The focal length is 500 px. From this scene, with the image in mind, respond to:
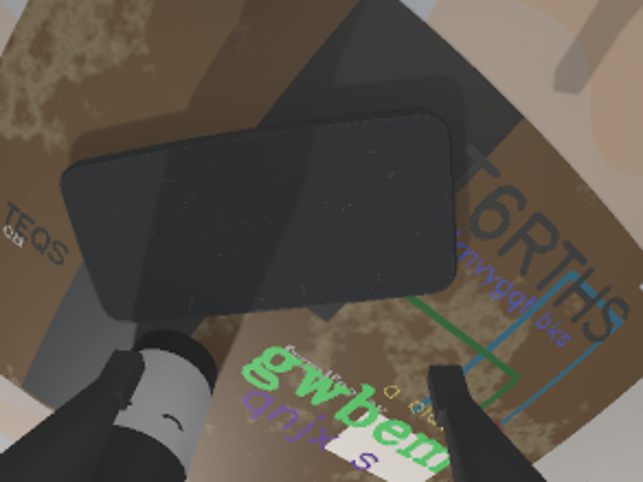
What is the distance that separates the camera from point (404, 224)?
0.179m

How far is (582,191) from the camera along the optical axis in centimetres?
17.8

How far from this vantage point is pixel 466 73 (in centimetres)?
16.3

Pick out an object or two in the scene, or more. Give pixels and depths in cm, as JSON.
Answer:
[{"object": "bottle", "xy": [148, 450], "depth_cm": 15.5}, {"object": "phone", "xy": [268, 217], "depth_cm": 18.0}]

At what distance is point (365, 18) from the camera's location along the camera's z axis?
0.157m

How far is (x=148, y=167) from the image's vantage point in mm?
174

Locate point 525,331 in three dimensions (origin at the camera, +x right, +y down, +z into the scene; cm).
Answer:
(9.0, 4.0, 20.6)

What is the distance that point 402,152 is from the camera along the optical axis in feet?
0.550

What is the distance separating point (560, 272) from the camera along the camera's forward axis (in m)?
0.193

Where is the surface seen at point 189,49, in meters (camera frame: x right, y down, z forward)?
(-0.046, -0.067, 0.163)

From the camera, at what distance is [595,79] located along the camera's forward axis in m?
0.160
